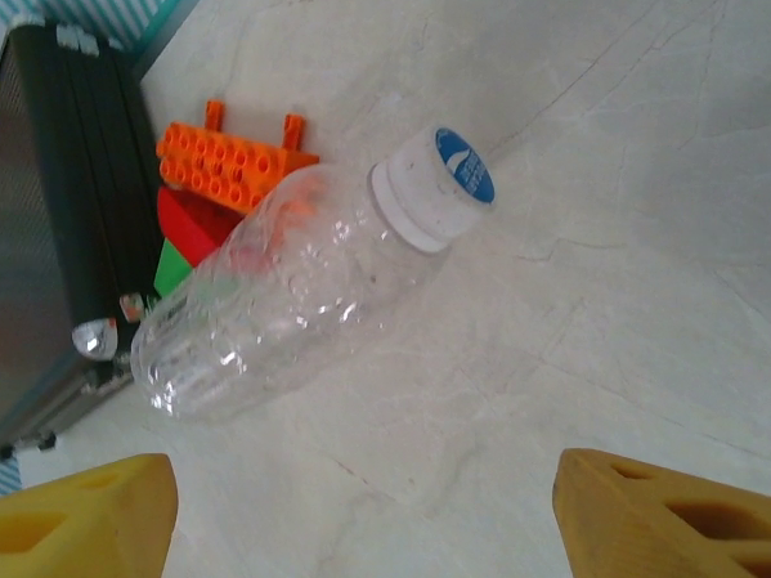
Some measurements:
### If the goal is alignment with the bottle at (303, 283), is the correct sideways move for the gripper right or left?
left

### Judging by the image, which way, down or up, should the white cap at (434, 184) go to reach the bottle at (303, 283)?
down

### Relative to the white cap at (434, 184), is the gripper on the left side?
yes

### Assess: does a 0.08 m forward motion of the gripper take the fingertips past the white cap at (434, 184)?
yes

